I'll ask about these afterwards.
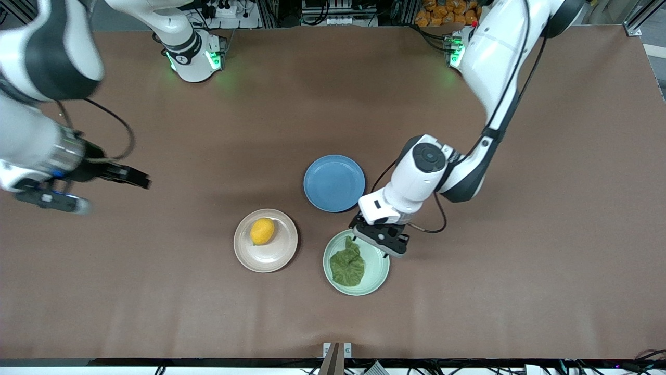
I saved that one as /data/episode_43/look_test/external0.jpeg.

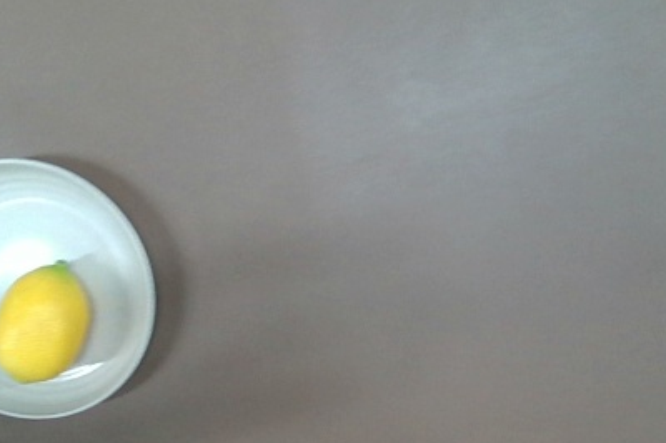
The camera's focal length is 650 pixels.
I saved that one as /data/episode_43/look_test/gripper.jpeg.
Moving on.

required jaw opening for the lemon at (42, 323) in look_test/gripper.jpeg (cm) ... 8
